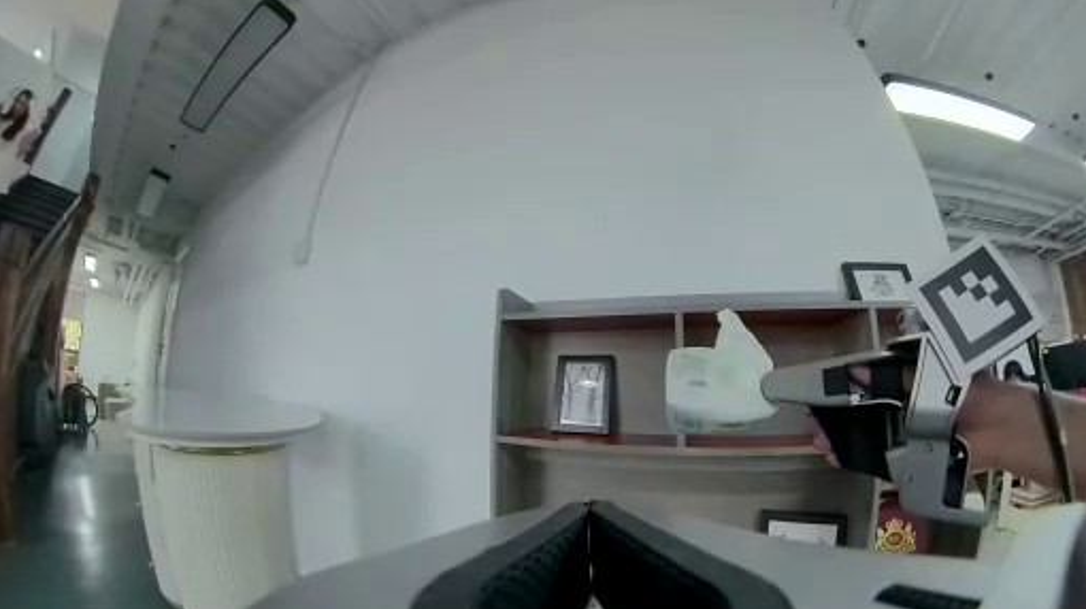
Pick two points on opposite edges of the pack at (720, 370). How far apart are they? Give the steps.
Real size ≈ 9.5 cm
Edge pixels: (665, 376), (771, 365)
Apparent size = √((771 - 665)² + (376 - 365)²) = 107 px
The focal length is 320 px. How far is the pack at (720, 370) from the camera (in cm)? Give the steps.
Depth = focal length · real size / apparent size = 320 · 9.5 / 107 = 28.4 cm
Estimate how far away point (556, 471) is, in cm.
61.8
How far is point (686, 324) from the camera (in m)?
0.55
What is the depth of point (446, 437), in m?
0.71
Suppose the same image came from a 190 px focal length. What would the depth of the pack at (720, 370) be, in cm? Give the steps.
Depth = focal length · real size / apparent size = 190 · 9.5 / 107 = 16.9 cm
